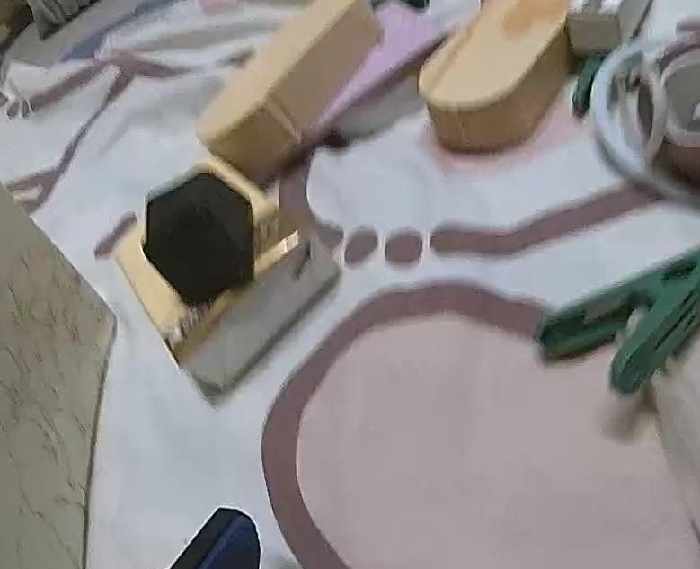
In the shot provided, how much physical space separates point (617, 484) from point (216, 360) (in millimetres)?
113

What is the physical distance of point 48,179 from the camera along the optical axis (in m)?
0.303

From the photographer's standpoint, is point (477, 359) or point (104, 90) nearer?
point (477, 359)

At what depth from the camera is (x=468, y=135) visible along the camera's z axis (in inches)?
6.92

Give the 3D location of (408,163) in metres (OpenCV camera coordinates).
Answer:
(0.019, -0.041, 0.186)

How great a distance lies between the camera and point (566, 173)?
0.158m

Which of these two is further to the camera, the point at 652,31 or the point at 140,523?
the point at 652,31

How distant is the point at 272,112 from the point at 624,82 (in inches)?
4.72

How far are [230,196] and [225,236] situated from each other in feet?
0.053

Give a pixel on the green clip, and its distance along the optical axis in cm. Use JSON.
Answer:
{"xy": [668, 321], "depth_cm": 10.6}

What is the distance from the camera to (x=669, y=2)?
182mm

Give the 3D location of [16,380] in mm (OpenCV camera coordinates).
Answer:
(-106, 25, 148)

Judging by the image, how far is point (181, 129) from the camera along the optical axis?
265 mm

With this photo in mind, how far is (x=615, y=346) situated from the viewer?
121 mm

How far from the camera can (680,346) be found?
11.3cm

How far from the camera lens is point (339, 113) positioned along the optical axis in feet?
0.659

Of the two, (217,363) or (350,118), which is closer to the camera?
(217,363)

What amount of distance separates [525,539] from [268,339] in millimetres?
94
